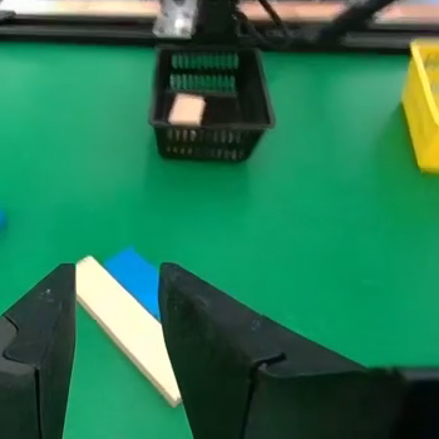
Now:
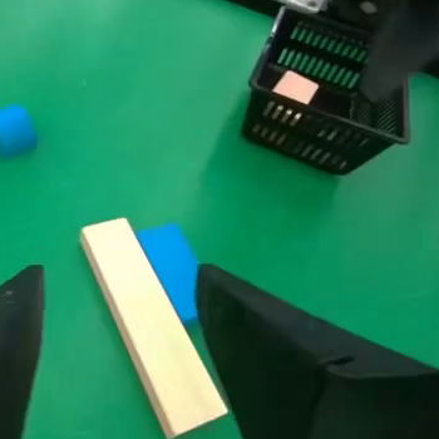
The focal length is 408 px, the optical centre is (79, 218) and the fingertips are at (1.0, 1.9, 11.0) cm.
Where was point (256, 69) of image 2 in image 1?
[151, 107]
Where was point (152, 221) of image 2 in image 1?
[112, 251]
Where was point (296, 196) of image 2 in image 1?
[217, 189]
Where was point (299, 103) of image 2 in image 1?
[190, 123]
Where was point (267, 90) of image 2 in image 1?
[164, 122]
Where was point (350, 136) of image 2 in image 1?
[234, 135]
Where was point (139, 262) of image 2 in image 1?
[112, 286]
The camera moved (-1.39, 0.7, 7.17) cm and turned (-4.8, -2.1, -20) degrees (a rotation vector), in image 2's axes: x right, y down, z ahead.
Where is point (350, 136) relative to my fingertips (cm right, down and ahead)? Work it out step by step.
Same point in image 1: (234, 135)
Lens distortion: small
Corrected for the turn = (234, 135) rotated by (4.8, 2.1, 20) degrees = (279, 161)
Disparity in x = 279 − 350 = -71 px
Pixels from centre = 279 − 79 = 200 px
Depth = (focal length × move right − pixels from centre × move ahead) ÷ disparity = (408 × (-1.39) − 200 × 7.17) ÷ (-71) = (-567.12 − 1434) ÷ (-71) = -2001.12 ÷ (-71) = 28.2 cm
Right of the camera ≈ 18.9 cm
Down from the camera ≈ -5.8 cm
From the fingertips = (right, down, depth) − fingertips = (18.9, -5.8, 28.2) − (1.0, 1.9, 11.0) = (17.9, -7.7, 17.2) cm
Between the fingers? no
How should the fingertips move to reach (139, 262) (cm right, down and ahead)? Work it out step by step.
Same point in image 1: (112, 286)
Lens distortion: small
Corrected for the turn = (112, 286) rotated by (4.8, 2.1, 20) degrees = (107, 262)
Disparity in x = 107 − 139 = -32 px
Pixels from centre = 107 − 79 = 28 px
Depth = (focal length × move right − pixels from centre × move ahead) ÷ disparity = (408 × (-1.39) − 28 × 7.17) ÷ (-32) = (-567.12 − 200.76) ÷ (-32) = -767.88 ÷ (-32) = 24.0 cm
Right of the camera = (x − centre x) × depth ÷ focal length = (139 − 79) × 24.0 ÷ 408 = 3.5 cm
Down from the camera = (y − centre y) × depth ÷ focal length = (262 − 218) × 24.0 ÷ 408 = 2.6 cm
From the fingertips = (right, down, depth) − fingertips = (3.5, 2.6, 24.0) − (1.0, 1.9, 11.0) = (2.5, 0.7, 13.0) cm
Between the fingers? no
